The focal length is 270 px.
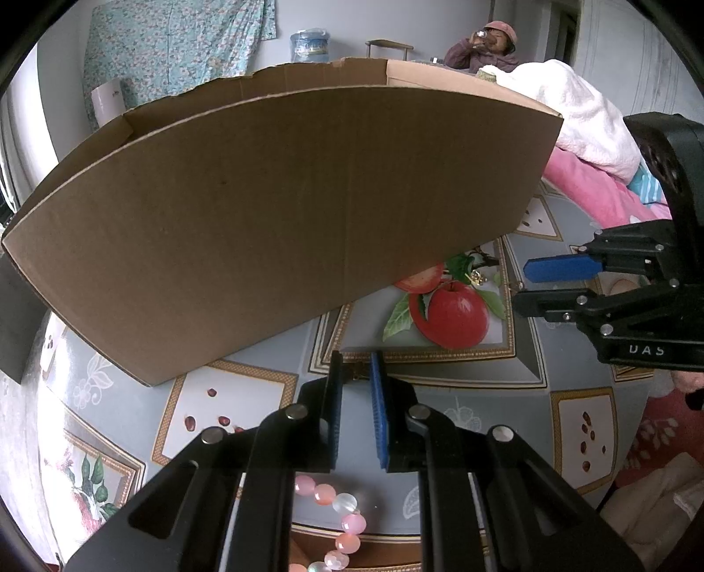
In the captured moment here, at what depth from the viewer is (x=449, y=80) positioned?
178 mm

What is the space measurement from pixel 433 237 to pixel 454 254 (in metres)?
0.04

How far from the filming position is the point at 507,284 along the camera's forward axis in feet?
0.54

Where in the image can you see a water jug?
[310,44]

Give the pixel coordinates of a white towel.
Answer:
(572,115)

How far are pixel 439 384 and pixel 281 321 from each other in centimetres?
8.4

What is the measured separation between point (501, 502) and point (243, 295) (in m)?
0.11

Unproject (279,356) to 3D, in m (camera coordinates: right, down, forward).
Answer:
(-0.037, 0.030, 0.132)

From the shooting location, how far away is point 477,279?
6.52 inches

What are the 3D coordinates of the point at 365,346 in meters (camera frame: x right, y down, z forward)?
(0.007, 0.025, 0.137)

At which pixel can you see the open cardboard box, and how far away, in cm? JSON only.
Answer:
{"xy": [263, 198], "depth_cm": 7.5}

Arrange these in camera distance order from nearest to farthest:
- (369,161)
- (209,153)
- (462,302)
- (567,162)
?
(209,153)
(369,161)
(462,302)
(567,162)

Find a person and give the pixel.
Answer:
(484, 48)

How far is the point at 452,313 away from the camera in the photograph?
0.488 feet

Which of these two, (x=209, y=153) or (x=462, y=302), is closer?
(x=209, y=153)

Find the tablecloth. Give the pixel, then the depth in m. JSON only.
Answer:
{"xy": [440, 396], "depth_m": 0.121}

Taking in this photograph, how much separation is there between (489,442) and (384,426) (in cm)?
3.2

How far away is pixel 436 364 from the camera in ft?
0.43

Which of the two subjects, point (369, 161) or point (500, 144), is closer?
point (369, 161)

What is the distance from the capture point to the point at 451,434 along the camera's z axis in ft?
0.21

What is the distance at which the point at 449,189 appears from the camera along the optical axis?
0.12 metres

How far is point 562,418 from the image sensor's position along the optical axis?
10.7cm
